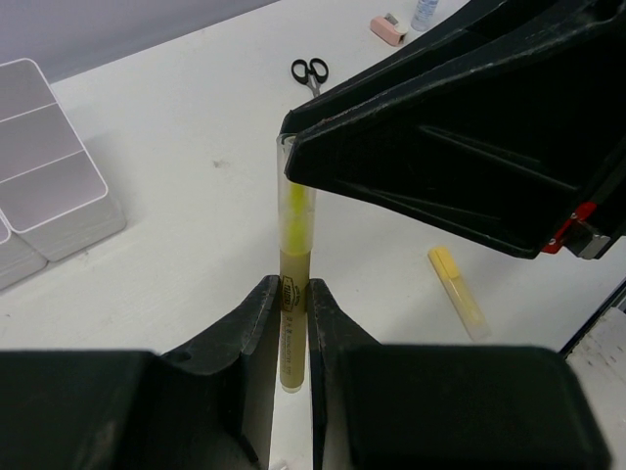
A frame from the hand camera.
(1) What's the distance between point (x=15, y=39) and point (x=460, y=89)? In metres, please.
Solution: 0.650 metres
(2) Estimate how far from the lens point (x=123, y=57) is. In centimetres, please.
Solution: 60.3 centimetres
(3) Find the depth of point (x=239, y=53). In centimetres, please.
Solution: 61.1 centimetres
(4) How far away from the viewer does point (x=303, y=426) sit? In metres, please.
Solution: 0.372 metres
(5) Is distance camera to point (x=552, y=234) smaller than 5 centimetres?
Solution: nope
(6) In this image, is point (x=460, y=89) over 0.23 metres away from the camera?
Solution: nope
